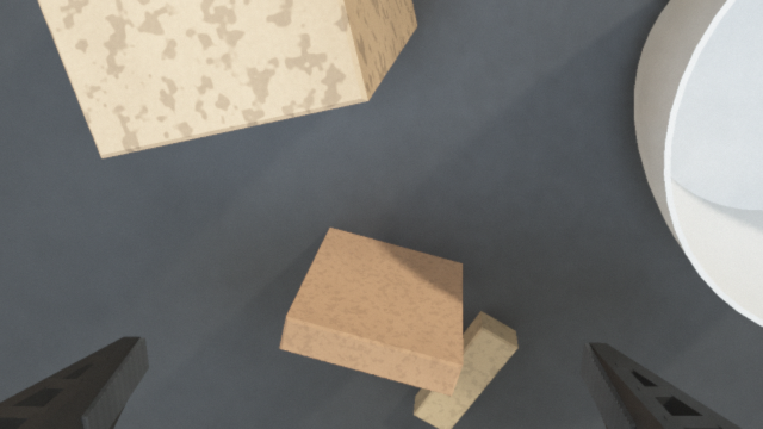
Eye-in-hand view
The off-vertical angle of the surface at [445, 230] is 90 deg.
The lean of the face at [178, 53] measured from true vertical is 90 deg.
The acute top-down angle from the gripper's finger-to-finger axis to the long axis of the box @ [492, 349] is 60 deg.
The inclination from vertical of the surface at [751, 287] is 5 deg.
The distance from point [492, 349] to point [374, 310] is 69mm.
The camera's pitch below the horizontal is 67 deg.
